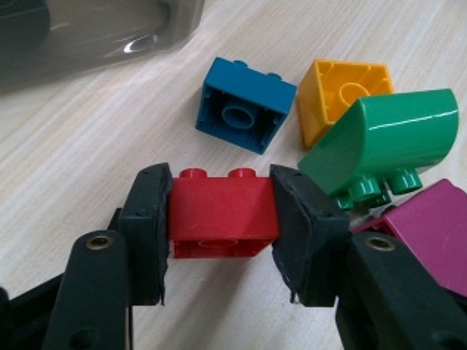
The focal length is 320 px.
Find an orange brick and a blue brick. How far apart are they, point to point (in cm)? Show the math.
Orange brick: pixel (340, 90), depth ≈ 12.9 cm
Blue brick: pixel (244, 102), depth ≈ 12.1 cm
Offset in the image plane ≈ 4.1 cm
Depth offset = 12.9 - 12.1 = 0.8 cm
Distance = √(offset in the image plane² + depth offset²) = √(4.1² + 0.8²) = 4.2 cm
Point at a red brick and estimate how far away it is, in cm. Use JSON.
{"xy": [219, 213], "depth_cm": 8.8}
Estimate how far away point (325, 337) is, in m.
0.113
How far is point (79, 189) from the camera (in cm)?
12.7
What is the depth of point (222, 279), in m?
0.118
